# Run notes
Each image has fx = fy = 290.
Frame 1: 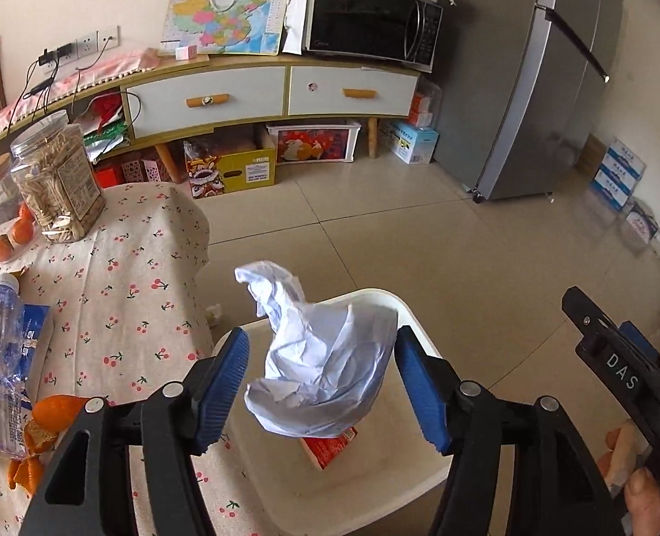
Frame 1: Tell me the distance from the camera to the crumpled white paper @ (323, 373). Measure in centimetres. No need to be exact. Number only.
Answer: 10
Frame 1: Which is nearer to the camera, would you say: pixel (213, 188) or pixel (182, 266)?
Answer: pixel (182, 266)
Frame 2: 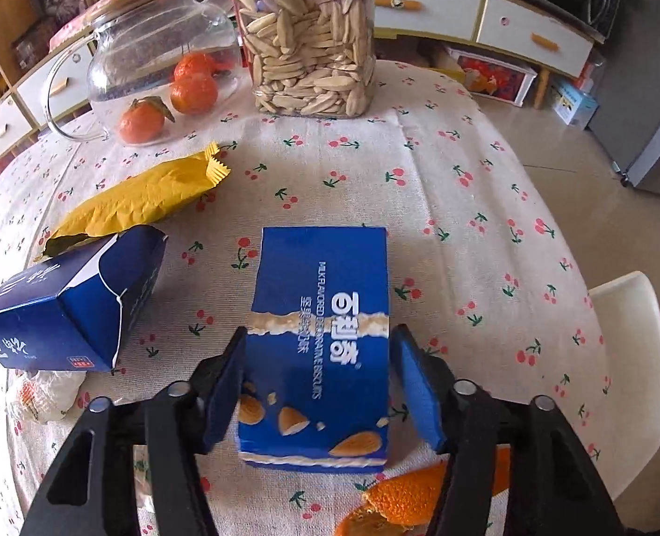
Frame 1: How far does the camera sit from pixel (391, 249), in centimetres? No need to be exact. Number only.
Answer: 78
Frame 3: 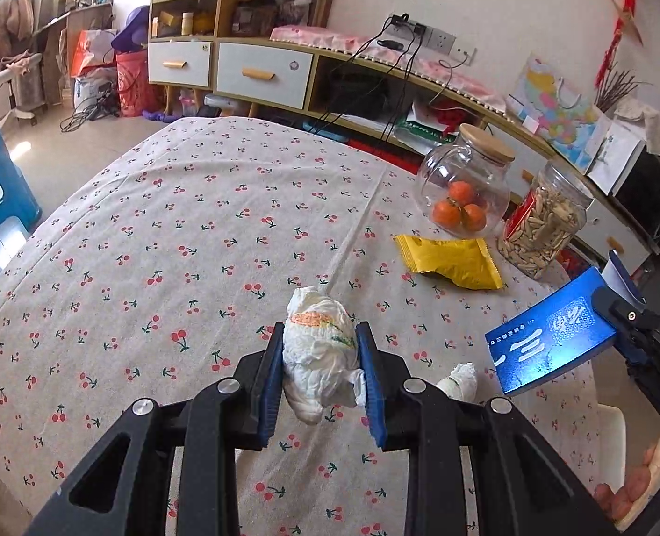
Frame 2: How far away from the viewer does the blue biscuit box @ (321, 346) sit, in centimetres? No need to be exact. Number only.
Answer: 10
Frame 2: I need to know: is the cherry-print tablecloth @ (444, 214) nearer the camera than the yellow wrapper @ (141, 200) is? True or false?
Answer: False
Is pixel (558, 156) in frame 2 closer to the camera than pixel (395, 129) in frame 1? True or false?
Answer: True
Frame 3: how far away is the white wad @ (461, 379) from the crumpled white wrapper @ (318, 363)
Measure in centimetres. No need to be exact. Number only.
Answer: 16
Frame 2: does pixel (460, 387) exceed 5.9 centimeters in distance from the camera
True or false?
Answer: True
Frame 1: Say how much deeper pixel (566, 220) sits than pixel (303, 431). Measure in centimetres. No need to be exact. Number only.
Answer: 101
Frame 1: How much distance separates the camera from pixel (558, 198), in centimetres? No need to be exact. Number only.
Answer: 127
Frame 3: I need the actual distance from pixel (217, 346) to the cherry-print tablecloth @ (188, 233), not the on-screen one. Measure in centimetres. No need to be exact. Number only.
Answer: 13
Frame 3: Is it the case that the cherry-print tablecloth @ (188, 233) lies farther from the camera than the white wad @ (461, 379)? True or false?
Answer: True
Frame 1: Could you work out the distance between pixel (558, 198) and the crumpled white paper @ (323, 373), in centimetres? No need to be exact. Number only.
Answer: 184
